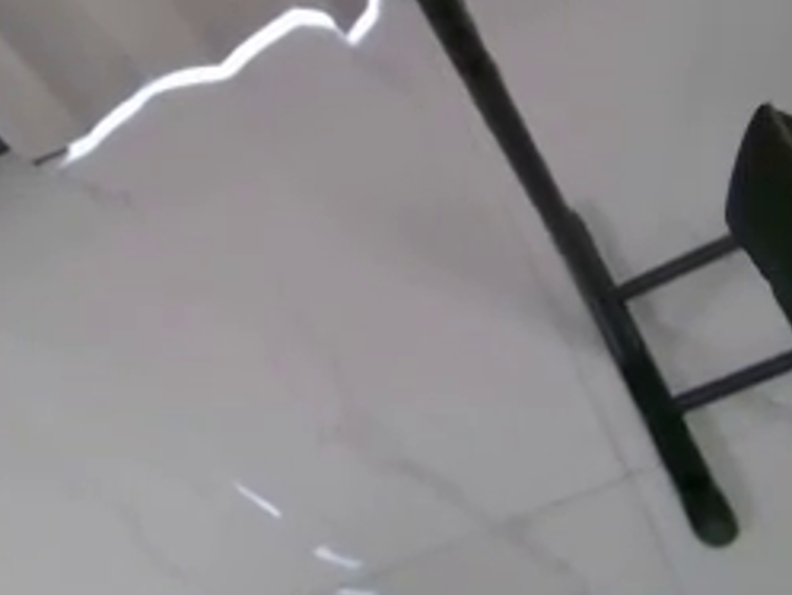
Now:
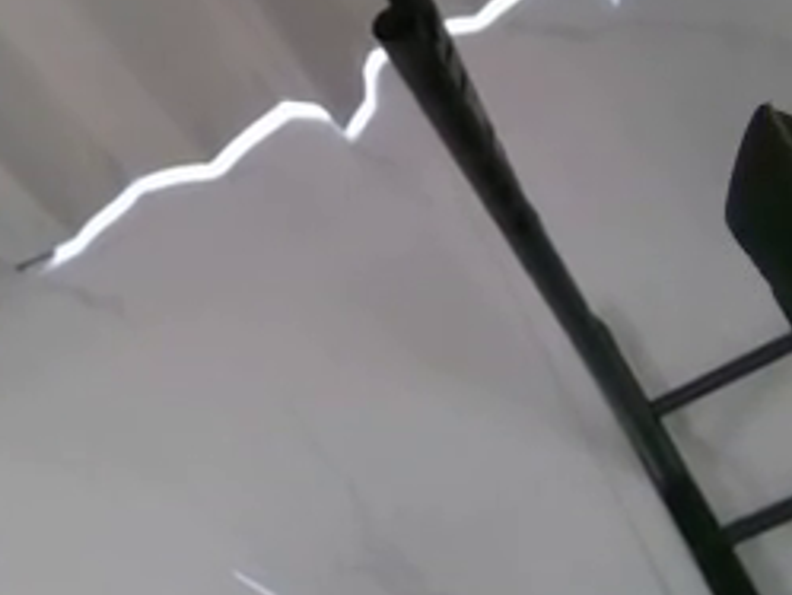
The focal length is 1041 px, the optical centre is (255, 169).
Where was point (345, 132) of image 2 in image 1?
[347, 38]
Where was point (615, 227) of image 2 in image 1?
[597, 131]
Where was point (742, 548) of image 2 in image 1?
[690, 416]
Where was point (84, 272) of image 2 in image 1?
[96, 168]
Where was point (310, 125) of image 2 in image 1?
[315, 32]
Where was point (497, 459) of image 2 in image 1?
[473, 339]
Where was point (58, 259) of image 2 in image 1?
[73, 155]
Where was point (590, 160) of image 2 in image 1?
[578, 70]
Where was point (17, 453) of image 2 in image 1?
[27, 331]
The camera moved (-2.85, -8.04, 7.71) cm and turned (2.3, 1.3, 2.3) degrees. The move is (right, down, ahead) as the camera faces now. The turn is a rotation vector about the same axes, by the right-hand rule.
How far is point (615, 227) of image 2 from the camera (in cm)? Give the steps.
In image 1: (597, 131)
Lens distortion: small
With the camera's turn undone = (597, 131) rotated by (-2.3, -1.3, -2.3) degrees = (570, 160)
Parallax in y = 160 - 227 = -67 px
Pixels from centre = 160 - 169 = -9 px
Depth = (focal length × move down - pixels from centre × move ahead) / parallax = (1041 × (-8.04) - (-9) × 7.71) / (-67) = (-8369.64 - (-69.39)) / (-67) = -8300.25 / (-67) = 123.9 cm
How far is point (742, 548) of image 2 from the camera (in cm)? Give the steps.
In image 1: (690, 416)
Lens distortion: small
With the camera's turn undone = (690, 416) rotated by (-2.3, -1.3, -2.3) degrees = (677, 441)
Parallax in y = 441 - 548 = -107 px
Pixels from centre = 441 - 169 = 272 px
Depth = (focal length × move down - pixels from centre × move ahead) / parallax = (1041 × (-8.04) - 272 × 7.71) / (-107) = (-8369.64 - 2097.12) / (-107) = -10466.76 / (-107) = 97.8 cm
